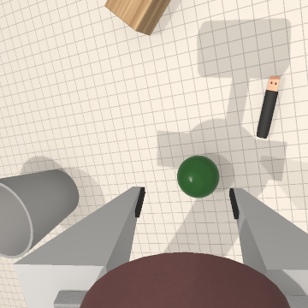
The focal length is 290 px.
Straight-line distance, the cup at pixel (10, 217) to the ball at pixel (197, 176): 23 cm.
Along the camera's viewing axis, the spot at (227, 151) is 27 cm out.
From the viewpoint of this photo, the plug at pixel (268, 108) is 24 cm away.
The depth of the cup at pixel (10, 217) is 35 cm.
